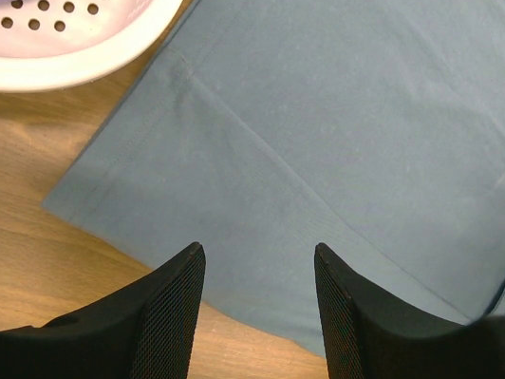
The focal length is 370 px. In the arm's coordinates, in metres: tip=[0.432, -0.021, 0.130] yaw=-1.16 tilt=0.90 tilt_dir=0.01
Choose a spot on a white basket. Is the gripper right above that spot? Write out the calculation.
White basket: pixel (65, 38)
Where the gripper would land: (191, 221)
Offset right in the picture ≈ -0.071 m
Offset up in the picture ≈ 0.108 m
Picture right, in the arm's axes = (cos(yaw), sin(yaw)) = (cos(-1.16), sin(-1.16)) = (0.399, -0.917)
Picture up, in the arm's axes = (-sin(yaw), cos(yaw)) = (0.917, 0.399)
Move = offset right × picture right + offset up × picture up = -0.071 × (0.399, -0.917) + 0.108 × (0.917, 0.399) = (0.071, 0.108) m
Target = tip + move = (0.432, -0.021) + (0.071, 0.108) = (0.503, 0.087) m
Distance to move = √(0.071² + 0.108²) = 0.129 m
Lined up (within 0.02 m)? 0.129 ≥ 0.02, so no
